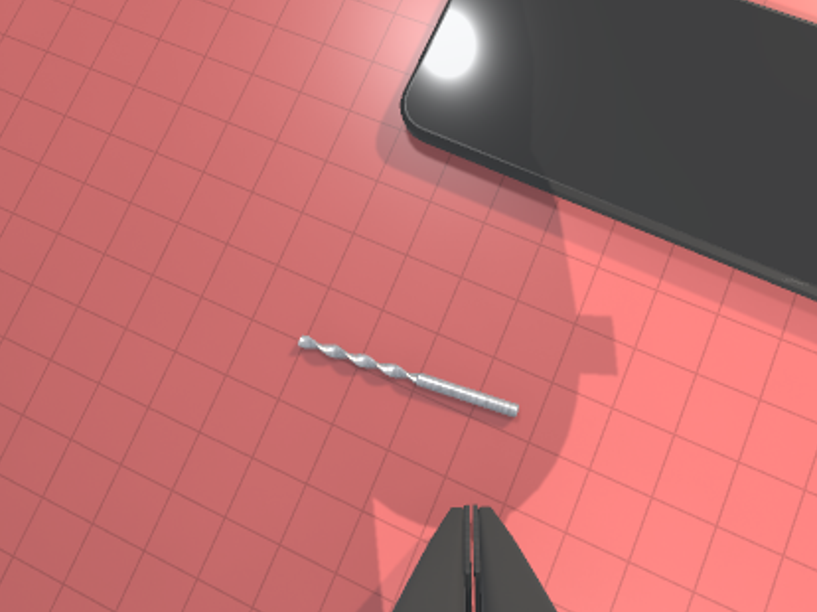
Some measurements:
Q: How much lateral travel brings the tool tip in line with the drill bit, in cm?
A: Left 1.5 centimetres
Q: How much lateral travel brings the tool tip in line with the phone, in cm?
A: Right 6.1 centimetres
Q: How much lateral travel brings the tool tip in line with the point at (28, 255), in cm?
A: Left 13.2 centimetres
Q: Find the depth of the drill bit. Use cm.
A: 17.0 centimetres
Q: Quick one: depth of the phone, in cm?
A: 17.1 centimetres
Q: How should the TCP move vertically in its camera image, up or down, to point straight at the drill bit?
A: Up
